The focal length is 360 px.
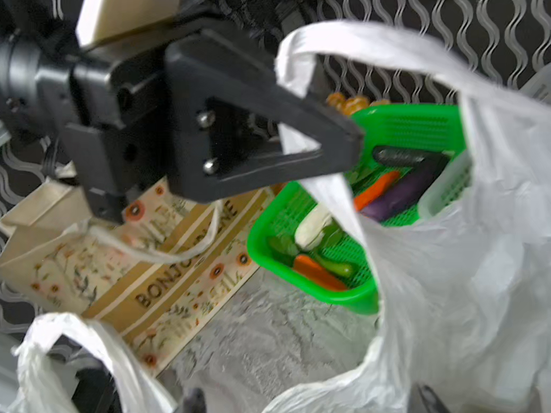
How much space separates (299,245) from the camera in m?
0.623

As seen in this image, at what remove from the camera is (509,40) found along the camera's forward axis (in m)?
0.541

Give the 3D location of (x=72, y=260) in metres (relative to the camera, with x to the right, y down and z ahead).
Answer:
(-0.266, 0.066, 0.502)

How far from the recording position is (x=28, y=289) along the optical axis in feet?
1.570

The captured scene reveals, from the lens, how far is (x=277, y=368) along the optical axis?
20.45 inches

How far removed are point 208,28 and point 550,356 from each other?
32.5 cm

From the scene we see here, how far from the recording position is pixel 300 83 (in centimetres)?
13.7

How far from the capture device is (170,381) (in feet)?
1.980

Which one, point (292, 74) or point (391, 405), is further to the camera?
point (391, 405)

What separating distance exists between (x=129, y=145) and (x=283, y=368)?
1.451ft

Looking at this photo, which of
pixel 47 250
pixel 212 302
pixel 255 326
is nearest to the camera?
pixel 47 250

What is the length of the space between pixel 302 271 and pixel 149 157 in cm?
44.6

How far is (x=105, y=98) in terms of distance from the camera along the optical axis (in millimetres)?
125

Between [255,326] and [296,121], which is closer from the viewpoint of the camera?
[296,121]

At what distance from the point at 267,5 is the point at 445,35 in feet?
1.198

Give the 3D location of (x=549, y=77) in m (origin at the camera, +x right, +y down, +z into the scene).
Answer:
(0.408, -0.179, 0.491)

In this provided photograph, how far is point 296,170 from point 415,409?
0.094 meters

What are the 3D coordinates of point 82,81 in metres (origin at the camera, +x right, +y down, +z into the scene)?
(-0.063, -0.039, 0.125)

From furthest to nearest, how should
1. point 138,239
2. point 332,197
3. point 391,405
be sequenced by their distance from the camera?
1. point 138,239
2. point 391,405
3. point 332,197

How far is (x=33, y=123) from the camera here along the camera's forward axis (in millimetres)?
180

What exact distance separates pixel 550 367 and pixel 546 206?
0.197 meters

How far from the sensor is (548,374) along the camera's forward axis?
10.55 inches

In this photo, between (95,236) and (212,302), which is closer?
(95,236)
